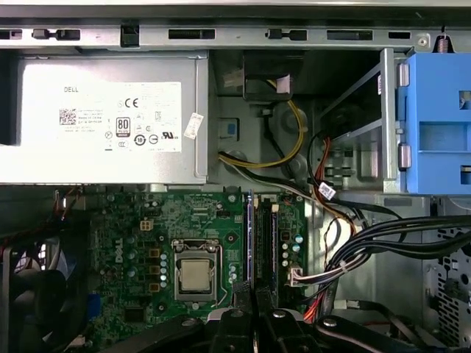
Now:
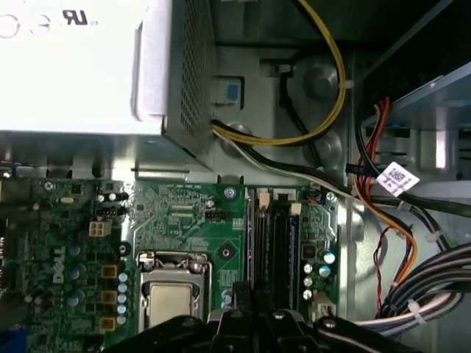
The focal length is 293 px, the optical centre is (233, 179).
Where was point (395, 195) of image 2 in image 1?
[329, 199]
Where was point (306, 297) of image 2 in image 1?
[284, 265]
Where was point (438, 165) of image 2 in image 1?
[373, 175]
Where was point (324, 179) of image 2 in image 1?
[294, 188]
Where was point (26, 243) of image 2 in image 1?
[96, 236]
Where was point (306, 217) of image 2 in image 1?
[283, 213]
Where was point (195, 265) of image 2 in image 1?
[210, 247]
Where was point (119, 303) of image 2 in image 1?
[161, 273]
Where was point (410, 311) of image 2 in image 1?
[340, 266]
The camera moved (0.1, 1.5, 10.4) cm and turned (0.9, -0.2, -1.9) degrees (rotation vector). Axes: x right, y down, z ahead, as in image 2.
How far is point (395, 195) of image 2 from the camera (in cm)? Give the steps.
Same point in image 1: (329, 199)
Lens distortion: small
Without the rotation = (329, 199) rotated by (-0.9, 0.2, 1.9) degrees = (329, 207)
Parallax in x = 329 − 395 = -66 px
Pixels from centre = 329 − 233 = 96 px
Depth = (focal length × move right − pixels from centre × move ahead) / parallax = (293 × 0.1 − 96 × 10.4) / (-66) = (29.3 − 998.4) / (-66) = -969.1 / (-66) = 14.7 cm
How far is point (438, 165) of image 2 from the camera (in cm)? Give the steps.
Same point in image 1: (373, 175)
Lens distortion: small
Without the rotation = (373, 175) rotated by (-0.9, 0.2, 1.9) degrees = (374, 184)
Parallax in x = 374 − 438 = -64 px
Pixels from centre = 374 − 233 = 141 px
Depth = (focal length × move right − pixels from centre × move ahead) / parallax = (293 × 0.1 − 141 × 10.4) / (-64) = (29.3 − 1466.4) / (-64) = -1437.1 / (-64) = 22.5 cm
